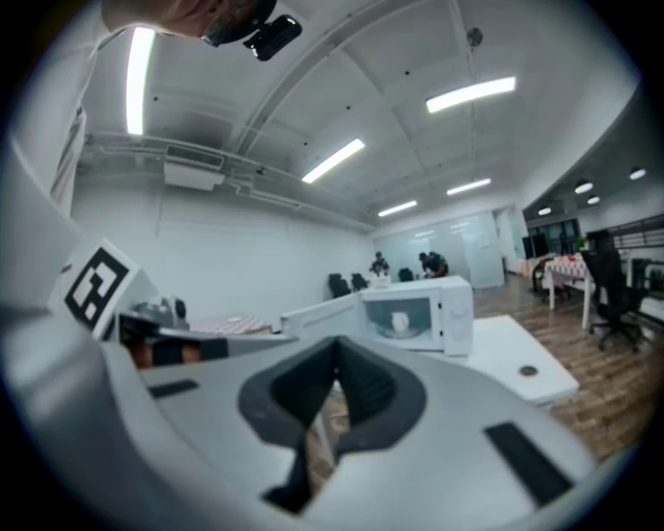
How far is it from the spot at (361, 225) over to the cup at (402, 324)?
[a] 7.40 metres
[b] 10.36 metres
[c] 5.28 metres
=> c
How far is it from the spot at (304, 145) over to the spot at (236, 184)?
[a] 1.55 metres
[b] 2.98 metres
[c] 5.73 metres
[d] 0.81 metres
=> a
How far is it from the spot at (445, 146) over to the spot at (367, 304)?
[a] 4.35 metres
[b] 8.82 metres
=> a
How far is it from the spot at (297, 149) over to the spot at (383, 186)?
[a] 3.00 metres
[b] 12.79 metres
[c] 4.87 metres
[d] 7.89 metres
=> a
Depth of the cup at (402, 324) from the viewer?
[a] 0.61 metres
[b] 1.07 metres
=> a
